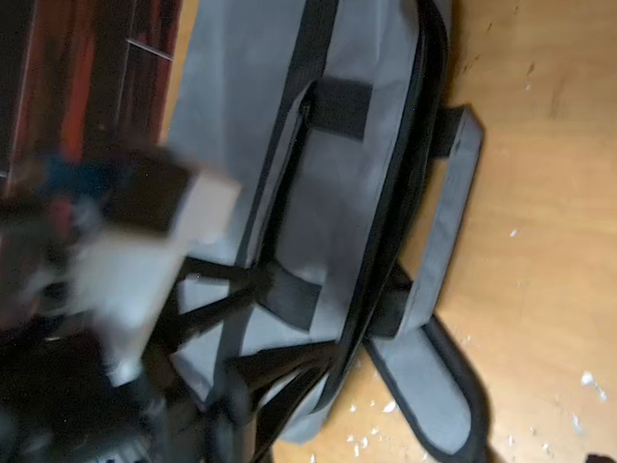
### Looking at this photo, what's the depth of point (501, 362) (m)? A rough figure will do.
0.24 m

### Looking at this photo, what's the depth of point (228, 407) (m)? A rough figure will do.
0.20 m

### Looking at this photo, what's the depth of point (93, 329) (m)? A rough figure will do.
0.19 m

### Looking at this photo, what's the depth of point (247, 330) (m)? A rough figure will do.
0.36 m

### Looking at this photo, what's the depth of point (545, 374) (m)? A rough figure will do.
0.22 m

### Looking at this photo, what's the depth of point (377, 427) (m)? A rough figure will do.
0.31 m

